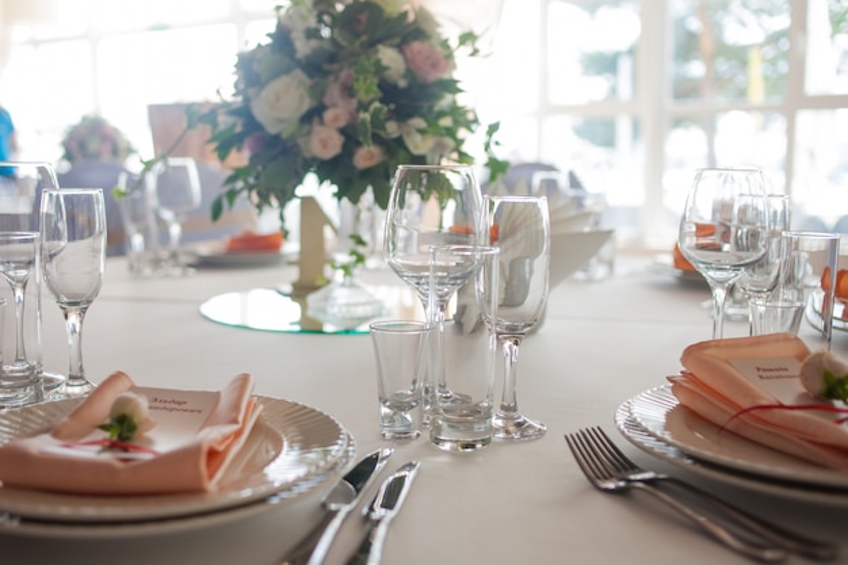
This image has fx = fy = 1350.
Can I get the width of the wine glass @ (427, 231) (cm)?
About 7.7 cm, judging by the image.
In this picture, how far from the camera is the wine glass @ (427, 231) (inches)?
The depth is 42.7 in.
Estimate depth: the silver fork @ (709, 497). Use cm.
Approximately 81.9 cm.
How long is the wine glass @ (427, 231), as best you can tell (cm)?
18.5 cm end to end.
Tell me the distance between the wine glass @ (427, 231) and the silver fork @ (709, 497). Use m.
Best guess: 0.361 m.
